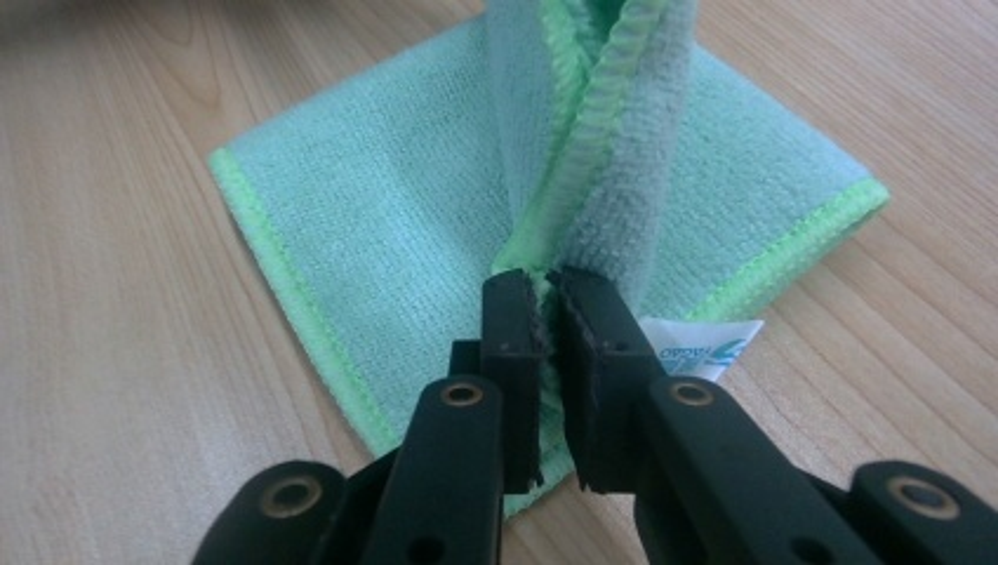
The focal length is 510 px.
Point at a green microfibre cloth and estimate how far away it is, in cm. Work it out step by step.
Location: (382, 184)
Endpoints: (295, 329), (756, 89)
Apparent size = √((756 − 295)² + (329 − 89)²) = 520 px
Actual size ≈ 12.0 cm
Distance from the camera = focal length × actual size / apparent size = 510 × 12.0 / 520 = 11.8 cm
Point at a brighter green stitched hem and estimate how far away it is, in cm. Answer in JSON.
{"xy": [829, 224], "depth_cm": 9.6}
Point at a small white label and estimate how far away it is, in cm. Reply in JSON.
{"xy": [697, 347], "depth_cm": 8.6}
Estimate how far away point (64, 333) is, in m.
0.138
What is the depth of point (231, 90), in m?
0.176
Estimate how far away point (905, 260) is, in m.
0.124
